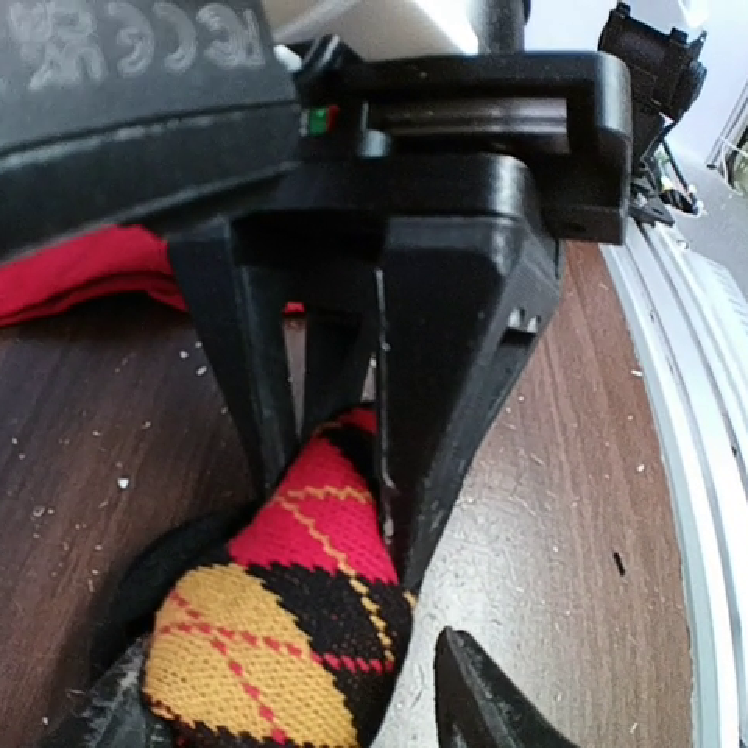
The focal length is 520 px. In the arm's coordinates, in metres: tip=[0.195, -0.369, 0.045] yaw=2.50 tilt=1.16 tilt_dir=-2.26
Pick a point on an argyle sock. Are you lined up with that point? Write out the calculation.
Argyle sock: pixel (279, 642)
Where the gripper would land if lowered vertically: (304, 656)
Gap right in the picture ≈ -0.005 m
Gap up in the picture ≈ -0.001 m
Picture right, in the arm's axes = (cos(yaw), sin(yaw)) = (cos(2.50), sin(2.50)) = (-0.801, 0.598)
Picture up, in the arm's axes = (-sin(yaw), cos(yaw)) = (-0.598, -0.801)
Move = gap right × picture right + gap up × picture up = -0.005 × (-0.801, 0.598) + (-0.001) × (-0.598, -0.801) = (0.005, -0.002) m
Target = tip + move = (0.195, -0.369) + (0.005, -0.002) = (0.200, -0.371) m
Length of the move = √(0.005² + (-0.002)²) = 0.005 m
Lined up (within 0.02 m)? 0.005 < 0.02, so yes
